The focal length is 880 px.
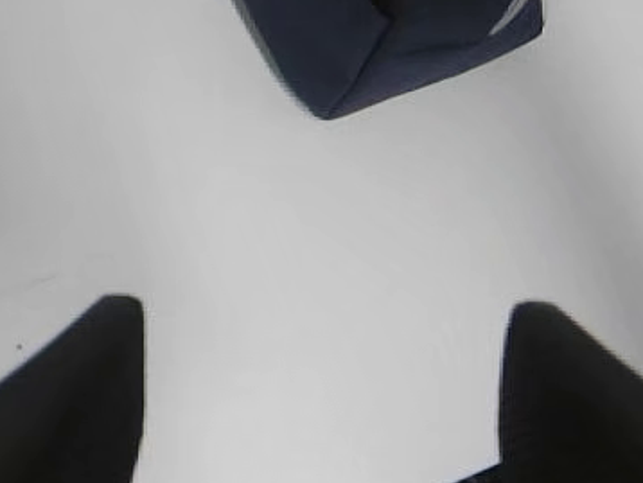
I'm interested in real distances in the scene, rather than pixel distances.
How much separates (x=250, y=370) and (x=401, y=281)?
90 mm

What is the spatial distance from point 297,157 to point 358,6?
0.110 metres

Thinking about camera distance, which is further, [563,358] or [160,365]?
[160,365]

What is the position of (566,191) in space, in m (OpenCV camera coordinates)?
(0.135, -0.028, 0.487)

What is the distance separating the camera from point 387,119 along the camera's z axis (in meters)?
0.480

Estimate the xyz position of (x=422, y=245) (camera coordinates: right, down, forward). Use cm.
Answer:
(5.4, 0.2, 47.0)

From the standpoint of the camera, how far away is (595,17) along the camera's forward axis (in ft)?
1.672

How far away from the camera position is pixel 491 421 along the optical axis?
457 mm

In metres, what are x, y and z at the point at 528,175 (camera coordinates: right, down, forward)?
(0.114, -0.037, 0.485)

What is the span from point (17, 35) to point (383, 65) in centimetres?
19.6

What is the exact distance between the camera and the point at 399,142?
0.479m

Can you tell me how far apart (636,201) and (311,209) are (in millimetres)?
181

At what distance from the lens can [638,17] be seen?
20.20 inches

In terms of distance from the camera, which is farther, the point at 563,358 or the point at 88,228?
the point at 88,228

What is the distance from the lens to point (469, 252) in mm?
473

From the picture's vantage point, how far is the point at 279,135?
1.547 feet

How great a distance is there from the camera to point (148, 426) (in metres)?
0.436

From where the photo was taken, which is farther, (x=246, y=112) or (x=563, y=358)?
(x=246, y=112)

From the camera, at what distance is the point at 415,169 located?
1.566 ft

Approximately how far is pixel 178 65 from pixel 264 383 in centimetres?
17.3

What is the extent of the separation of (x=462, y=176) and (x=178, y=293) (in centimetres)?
16.4
